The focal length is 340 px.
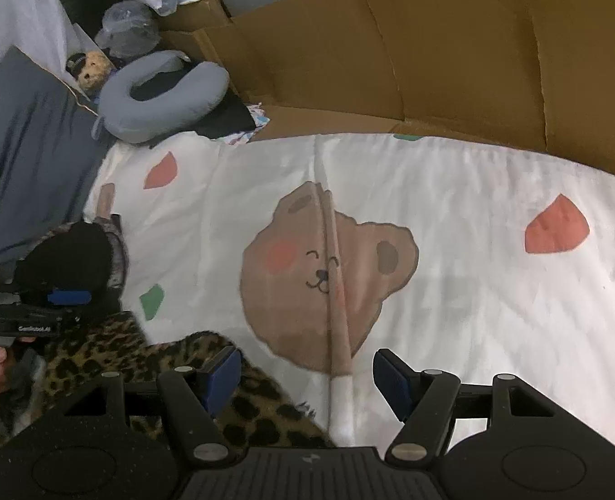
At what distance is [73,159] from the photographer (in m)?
0.564

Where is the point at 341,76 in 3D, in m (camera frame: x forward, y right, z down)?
(0.458, 0.050, -0.262)

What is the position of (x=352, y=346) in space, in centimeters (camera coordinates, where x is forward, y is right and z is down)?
(24.7, 3.4, 7.3)

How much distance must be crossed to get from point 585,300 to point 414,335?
0.140 m

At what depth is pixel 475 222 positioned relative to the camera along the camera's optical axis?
0.892 feet

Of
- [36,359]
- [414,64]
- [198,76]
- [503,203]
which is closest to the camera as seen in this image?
[503,203]

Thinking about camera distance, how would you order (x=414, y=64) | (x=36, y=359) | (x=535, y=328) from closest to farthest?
(x=535, y=328) → (x=414, y=64) → (x=36, y=359)

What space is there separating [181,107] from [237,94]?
165 millimetres

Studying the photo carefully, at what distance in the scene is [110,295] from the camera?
16.25 inches

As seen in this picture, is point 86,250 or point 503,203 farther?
point 86,250

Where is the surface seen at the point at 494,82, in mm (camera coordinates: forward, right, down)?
(285, 196, -183)

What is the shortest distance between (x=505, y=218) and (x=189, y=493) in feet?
0.987

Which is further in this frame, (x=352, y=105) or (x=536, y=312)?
(x=352, y=105)

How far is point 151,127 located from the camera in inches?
21.20

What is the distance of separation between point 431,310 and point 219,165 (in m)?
0.389

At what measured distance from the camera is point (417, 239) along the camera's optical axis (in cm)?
28.7

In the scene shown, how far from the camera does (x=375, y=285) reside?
274 millimetres

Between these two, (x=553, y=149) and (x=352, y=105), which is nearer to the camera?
(x=553, y=149)

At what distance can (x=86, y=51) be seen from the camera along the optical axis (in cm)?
58.7

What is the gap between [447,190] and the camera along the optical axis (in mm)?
306

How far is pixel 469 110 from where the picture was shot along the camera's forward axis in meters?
0.341

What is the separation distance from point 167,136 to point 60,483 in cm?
61.7

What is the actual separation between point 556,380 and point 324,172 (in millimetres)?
320
